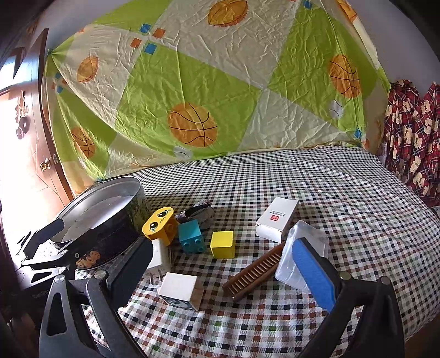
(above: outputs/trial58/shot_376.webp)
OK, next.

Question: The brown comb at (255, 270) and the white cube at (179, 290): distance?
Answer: Roughly 87 mm.

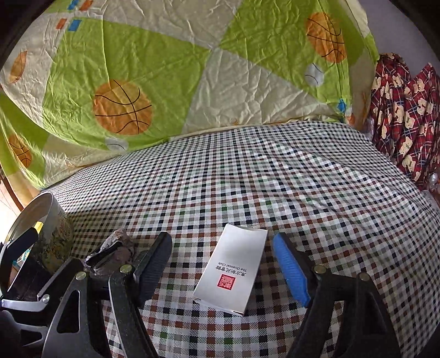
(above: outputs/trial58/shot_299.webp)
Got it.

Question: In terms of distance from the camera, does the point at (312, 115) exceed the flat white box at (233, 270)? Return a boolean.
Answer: True

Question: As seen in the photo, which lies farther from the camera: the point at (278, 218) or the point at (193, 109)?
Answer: The point at (193, 109) sits farther back.

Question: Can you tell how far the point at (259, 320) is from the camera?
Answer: The camera is 102 mm from the point at (259, 320).

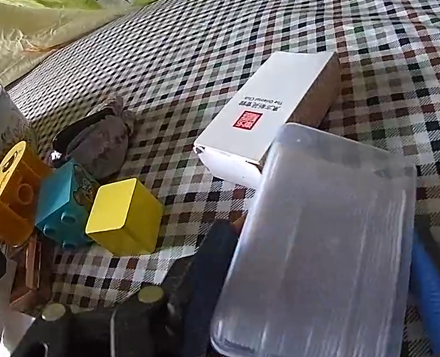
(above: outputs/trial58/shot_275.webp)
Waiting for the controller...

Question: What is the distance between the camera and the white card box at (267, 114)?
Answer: 152 mm.

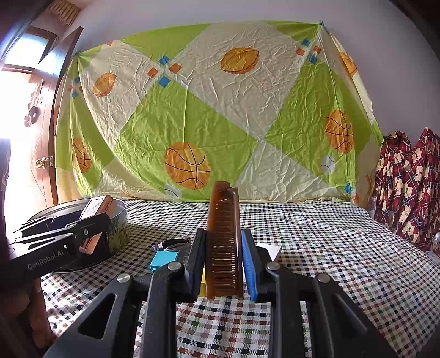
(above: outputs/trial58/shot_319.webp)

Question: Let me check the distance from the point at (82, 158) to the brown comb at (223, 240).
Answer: Roughly 763 mm in a straight line.

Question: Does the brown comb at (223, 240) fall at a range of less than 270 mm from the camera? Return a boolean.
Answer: True

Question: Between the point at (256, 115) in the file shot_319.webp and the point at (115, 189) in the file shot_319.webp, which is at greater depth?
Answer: It would be the point at (115, 189) in the file shot_319.webp.

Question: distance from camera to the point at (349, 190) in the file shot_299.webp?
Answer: Its depth is about 191 mm.

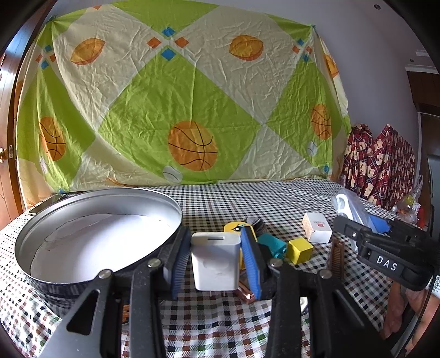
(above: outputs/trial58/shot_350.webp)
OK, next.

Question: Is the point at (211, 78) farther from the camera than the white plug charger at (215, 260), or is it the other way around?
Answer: The point at (211, 78) is farther.

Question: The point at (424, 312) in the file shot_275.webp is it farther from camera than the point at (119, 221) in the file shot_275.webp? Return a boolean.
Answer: False

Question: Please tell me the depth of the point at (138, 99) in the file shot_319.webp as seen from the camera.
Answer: Somewhere near 491 mm.

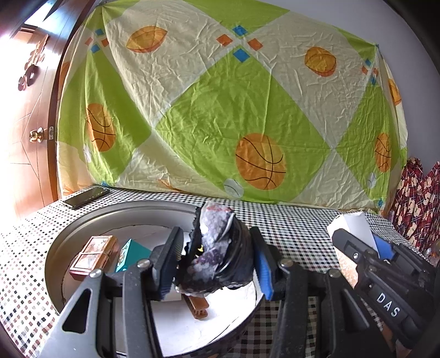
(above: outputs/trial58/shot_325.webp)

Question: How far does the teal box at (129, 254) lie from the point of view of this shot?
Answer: Roughly 147 mm.

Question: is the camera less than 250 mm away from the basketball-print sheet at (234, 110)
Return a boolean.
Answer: False

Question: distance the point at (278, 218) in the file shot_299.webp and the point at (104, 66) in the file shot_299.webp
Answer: Close to 454 mm.

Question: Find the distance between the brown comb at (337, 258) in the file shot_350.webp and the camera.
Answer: 181 mm.

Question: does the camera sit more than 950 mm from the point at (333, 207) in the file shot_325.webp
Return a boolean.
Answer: False

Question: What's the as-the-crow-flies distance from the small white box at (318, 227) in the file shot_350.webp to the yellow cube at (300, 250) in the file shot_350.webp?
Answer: My estimate is 82 mm.

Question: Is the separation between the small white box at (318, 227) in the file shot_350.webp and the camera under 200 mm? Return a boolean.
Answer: False

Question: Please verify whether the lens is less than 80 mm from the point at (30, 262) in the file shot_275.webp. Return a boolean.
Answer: False

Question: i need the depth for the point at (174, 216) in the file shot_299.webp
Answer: The camera is 207 mm from the point at (174, 216) in the file shot_299.webp.

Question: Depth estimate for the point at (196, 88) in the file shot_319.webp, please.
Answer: Roughly 480 mm from the viewpoint.

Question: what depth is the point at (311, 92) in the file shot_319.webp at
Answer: Approximately 455 mm.

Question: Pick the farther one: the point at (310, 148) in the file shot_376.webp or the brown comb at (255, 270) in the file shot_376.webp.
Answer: The point at (310, 148) in the file shot_376.webp.

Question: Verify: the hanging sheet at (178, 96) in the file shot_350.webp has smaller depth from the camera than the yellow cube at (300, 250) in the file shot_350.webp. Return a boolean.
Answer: False

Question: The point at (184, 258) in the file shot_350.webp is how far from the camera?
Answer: About 92 mm.

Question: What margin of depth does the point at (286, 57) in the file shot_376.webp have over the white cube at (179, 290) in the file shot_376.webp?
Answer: That's about 219 mm.

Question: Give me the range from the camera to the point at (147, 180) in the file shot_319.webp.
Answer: 571 mm, roughly.

